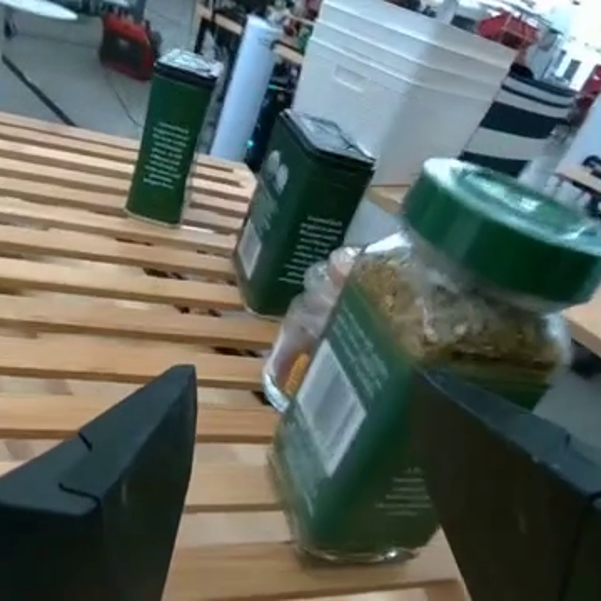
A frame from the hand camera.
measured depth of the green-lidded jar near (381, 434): 5 inches.
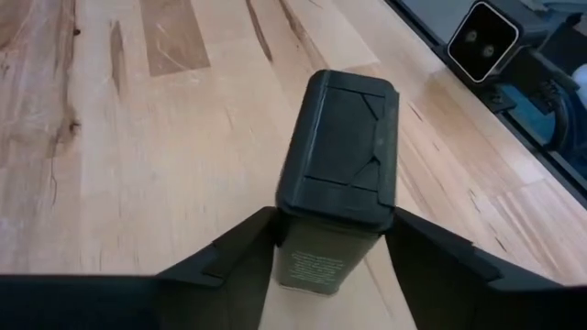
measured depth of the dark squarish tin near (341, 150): 3 inches.
